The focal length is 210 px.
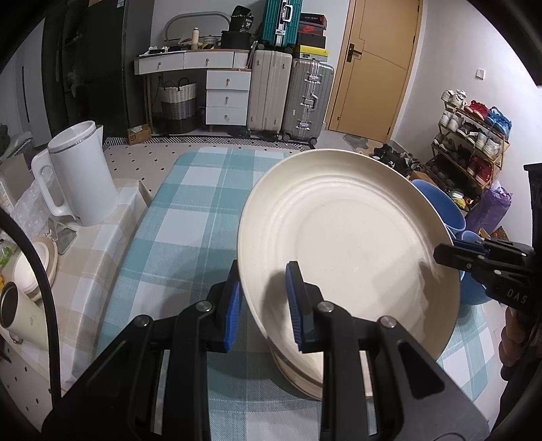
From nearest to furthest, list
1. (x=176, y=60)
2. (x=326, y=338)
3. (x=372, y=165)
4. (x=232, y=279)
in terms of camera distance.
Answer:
1. (x=326, y=338)
2. (x=232, y=279)
3. (x=372, y=165)
4. (x=176, y=60)

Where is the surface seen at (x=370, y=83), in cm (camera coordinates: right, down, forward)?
(115.4, -141.2, 176.7)

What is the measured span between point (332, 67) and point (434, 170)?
3.994 ft

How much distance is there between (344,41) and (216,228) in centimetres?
224.6

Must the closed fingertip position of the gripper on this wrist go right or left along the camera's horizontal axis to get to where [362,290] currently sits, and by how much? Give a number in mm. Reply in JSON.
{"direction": "right", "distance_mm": 68}

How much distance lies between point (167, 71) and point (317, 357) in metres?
1.83

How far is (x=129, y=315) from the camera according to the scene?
19.7 centimetres

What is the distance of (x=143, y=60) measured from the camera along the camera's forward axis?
1.11m

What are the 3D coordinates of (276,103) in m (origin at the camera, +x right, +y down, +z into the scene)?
(0.085, -0.863, 1.511)

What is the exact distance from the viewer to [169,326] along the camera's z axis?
66 millimetres

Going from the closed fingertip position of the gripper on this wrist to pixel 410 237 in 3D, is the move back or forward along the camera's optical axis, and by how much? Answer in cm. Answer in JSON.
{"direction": "forward", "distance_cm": 2.9}

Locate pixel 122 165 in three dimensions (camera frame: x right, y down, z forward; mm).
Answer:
(-1019, -329, 1204)

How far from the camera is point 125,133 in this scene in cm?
148.5

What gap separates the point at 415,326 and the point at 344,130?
2.46 meters

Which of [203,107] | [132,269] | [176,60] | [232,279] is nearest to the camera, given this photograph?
[232,279]

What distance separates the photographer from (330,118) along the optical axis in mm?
2090

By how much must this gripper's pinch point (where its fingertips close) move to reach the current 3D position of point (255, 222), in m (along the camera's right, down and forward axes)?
(-0.006, -0.028, 0.002)

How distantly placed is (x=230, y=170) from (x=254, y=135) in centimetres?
133.5

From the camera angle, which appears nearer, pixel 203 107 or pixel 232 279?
pixel 232 279

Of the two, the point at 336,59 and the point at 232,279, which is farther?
the point at 336,59

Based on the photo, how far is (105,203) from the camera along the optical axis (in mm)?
400

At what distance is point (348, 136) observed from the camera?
6.969 feet

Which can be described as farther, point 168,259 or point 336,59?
point 336,59

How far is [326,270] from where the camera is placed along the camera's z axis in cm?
13.4

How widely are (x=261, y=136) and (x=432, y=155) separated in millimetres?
1773

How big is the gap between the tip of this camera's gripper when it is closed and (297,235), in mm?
33

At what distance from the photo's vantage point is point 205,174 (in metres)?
0.44
